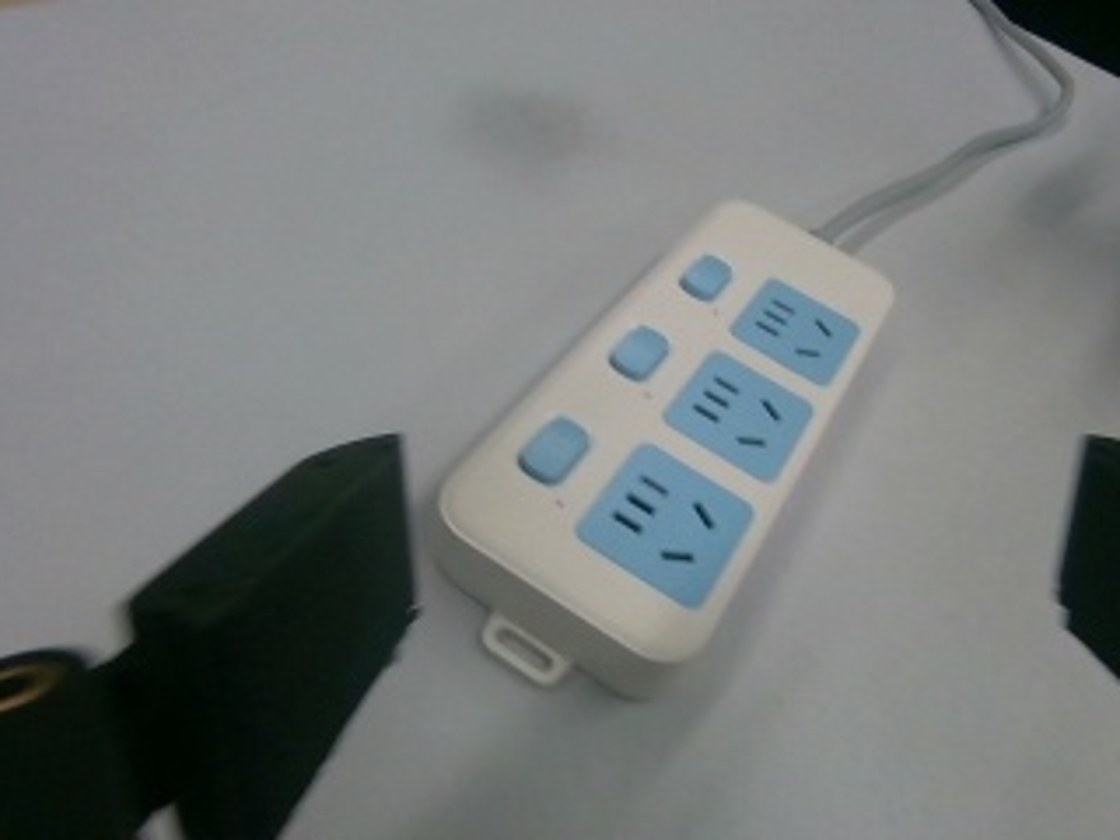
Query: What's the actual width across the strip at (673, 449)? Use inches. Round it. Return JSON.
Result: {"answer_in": 3}
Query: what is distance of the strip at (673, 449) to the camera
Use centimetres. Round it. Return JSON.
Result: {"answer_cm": 20}
